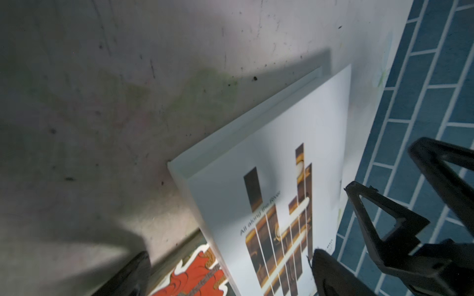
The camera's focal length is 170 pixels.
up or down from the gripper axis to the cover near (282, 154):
up
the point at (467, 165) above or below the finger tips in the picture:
above
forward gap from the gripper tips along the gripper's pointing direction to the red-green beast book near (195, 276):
0.8 cm
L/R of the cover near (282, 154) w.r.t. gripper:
right
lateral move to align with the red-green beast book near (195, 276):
left by 2.6 cm
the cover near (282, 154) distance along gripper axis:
3.4 cm
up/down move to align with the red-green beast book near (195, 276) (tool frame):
down by 3.6 cm
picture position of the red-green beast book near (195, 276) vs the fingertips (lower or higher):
lower
